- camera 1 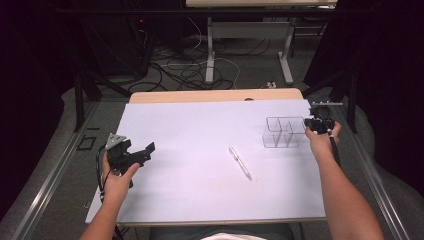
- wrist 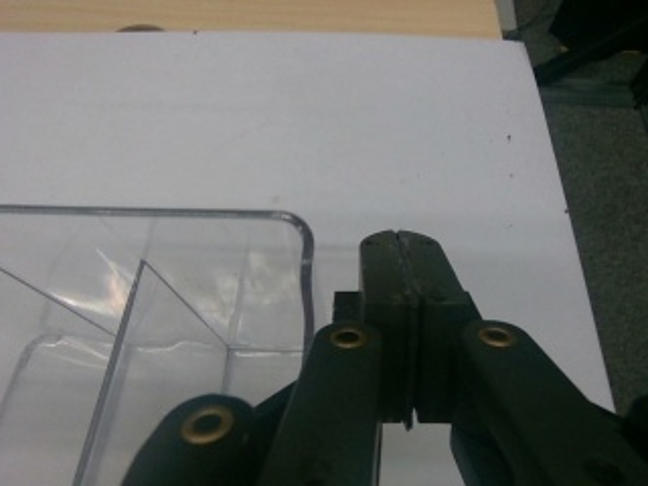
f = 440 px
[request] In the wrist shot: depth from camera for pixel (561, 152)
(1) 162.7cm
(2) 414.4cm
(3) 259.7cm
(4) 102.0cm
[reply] (4)
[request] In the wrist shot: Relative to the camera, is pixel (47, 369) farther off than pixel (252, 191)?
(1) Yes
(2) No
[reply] (2)
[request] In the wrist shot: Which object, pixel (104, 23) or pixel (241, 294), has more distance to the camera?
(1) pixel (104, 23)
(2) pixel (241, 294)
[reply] (1)
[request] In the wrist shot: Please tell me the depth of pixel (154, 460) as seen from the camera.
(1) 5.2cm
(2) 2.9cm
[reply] (1)
